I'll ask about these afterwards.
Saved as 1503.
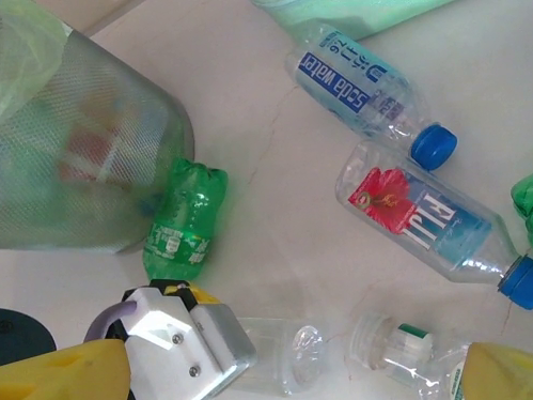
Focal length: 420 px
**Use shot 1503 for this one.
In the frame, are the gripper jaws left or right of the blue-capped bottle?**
left

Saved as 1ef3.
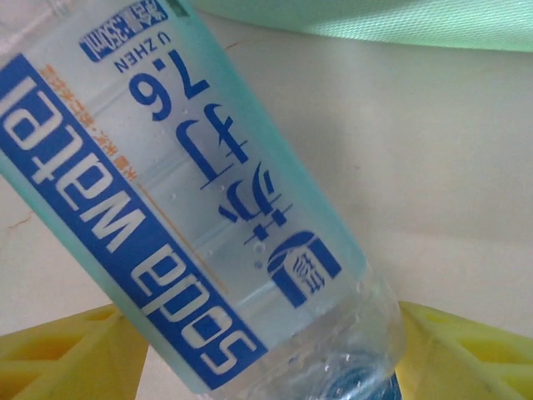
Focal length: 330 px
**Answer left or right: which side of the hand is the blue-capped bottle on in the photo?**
left

